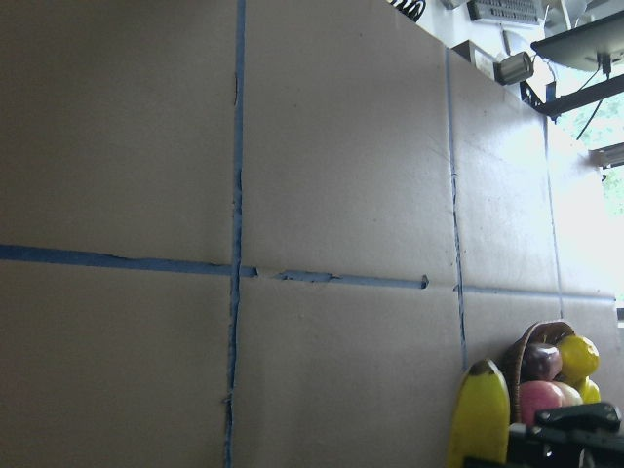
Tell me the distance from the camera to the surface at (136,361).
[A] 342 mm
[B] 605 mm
A
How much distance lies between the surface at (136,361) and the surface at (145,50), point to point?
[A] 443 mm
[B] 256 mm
B
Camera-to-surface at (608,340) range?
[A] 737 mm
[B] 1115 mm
B
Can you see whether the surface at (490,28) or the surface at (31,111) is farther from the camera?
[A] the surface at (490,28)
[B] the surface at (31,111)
A
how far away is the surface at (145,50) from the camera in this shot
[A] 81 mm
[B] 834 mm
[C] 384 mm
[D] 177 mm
C
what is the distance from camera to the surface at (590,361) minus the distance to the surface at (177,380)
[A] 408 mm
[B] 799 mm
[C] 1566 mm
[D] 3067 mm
A
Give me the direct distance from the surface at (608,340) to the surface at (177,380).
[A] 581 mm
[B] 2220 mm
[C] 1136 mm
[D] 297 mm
C
